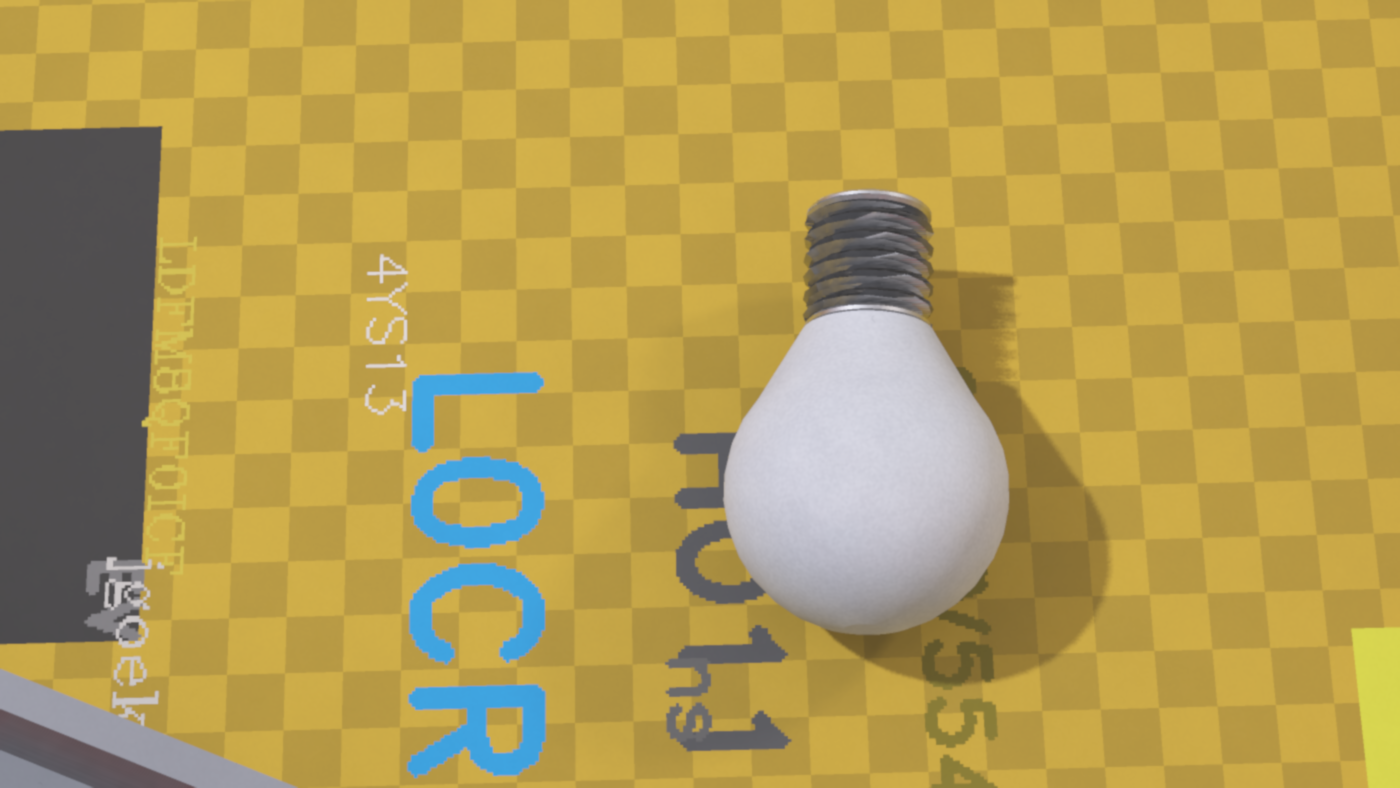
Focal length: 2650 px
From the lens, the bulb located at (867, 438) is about 48.5 cm away.
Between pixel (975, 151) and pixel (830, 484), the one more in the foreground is pixel (830, 484).
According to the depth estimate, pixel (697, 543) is 53.5 cm from the camera.
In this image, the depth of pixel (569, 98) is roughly 56.8 cm.
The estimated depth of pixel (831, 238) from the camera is 51.8 cm.
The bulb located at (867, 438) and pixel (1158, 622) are 8.4 cm apart.
